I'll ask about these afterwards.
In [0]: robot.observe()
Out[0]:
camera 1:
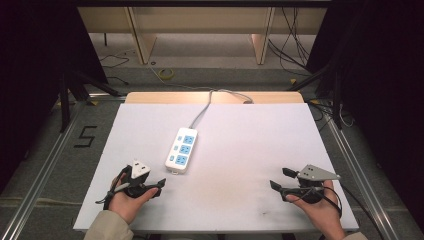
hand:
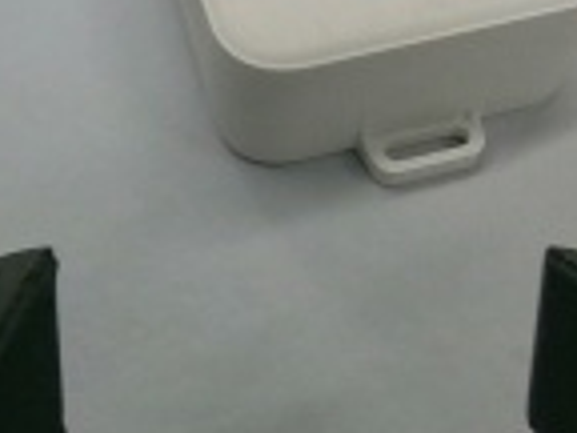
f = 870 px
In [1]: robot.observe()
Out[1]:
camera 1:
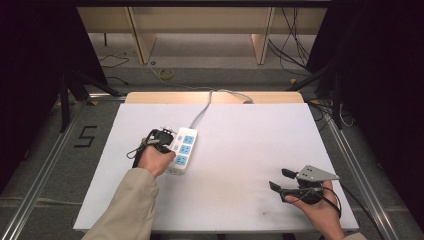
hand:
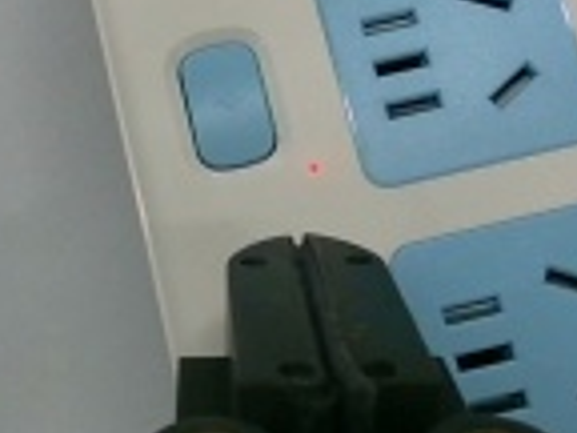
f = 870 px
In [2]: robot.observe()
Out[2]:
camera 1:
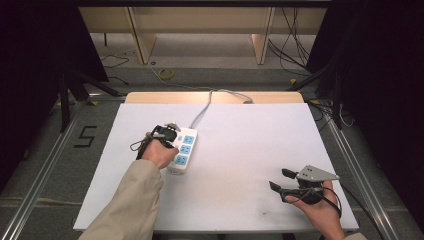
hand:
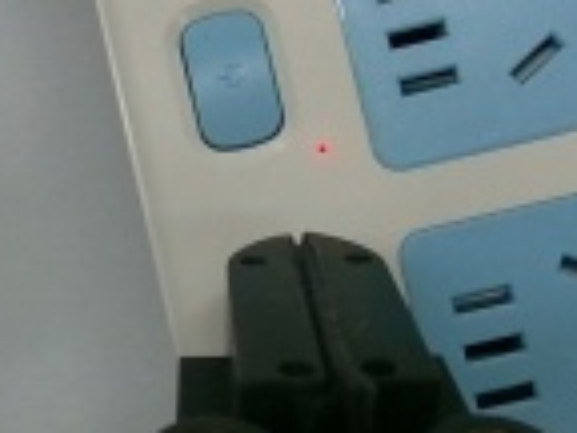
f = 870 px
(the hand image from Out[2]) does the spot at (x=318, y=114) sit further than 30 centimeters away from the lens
no
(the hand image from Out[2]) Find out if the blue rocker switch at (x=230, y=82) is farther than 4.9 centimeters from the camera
yes
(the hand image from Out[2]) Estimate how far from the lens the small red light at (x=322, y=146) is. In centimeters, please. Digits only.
11.6
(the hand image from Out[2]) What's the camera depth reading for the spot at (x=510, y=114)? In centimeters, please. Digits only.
11.6
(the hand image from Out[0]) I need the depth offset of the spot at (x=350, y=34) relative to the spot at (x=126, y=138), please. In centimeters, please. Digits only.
-2.3
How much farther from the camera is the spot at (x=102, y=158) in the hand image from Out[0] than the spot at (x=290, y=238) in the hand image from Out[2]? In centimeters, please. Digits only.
4.8
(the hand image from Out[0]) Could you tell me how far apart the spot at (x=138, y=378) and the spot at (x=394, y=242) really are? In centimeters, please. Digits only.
5.1
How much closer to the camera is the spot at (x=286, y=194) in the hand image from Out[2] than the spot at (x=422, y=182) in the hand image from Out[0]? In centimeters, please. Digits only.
4.7
